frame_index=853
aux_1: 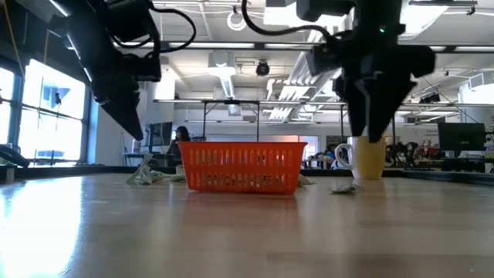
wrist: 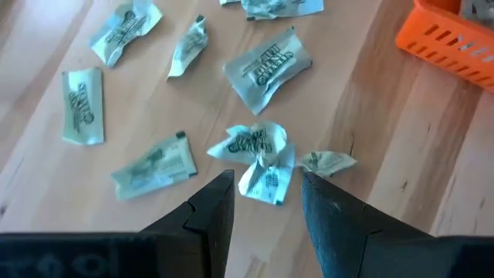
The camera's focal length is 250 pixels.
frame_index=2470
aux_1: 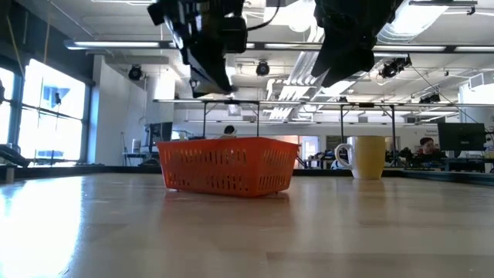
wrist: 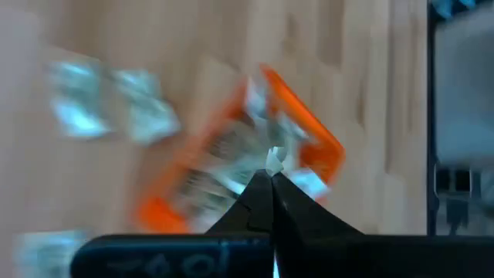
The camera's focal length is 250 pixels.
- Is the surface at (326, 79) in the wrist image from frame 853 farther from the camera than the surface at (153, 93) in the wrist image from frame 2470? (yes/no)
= no
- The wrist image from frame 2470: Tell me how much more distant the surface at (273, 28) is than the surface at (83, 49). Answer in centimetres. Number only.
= 8.2
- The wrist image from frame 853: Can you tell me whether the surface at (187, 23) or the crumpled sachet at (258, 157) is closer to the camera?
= crumpled sachet at (258, 157)
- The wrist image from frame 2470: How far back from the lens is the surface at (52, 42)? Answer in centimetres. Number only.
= 19.0
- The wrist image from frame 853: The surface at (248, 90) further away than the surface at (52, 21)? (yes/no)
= no
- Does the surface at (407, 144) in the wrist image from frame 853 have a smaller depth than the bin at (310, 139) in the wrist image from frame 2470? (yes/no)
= yes
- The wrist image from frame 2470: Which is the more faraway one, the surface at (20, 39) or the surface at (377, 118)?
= surface at (377, 118)
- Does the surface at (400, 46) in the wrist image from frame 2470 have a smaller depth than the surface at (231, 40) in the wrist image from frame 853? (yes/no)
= no
